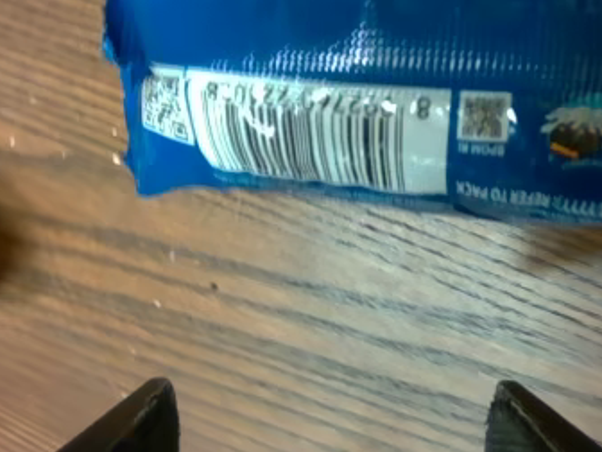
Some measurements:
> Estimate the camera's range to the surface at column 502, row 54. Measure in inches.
roughly 2.4 inches
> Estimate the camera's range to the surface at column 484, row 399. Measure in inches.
roughly 5.1 inches
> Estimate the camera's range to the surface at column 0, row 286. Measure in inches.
roughly 7.2 inches
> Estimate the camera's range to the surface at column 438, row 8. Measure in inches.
roughly 2.5 inches
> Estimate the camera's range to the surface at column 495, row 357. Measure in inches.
roughly 4.8 inches
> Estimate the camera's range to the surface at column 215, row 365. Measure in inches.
roughly 6.3 inches
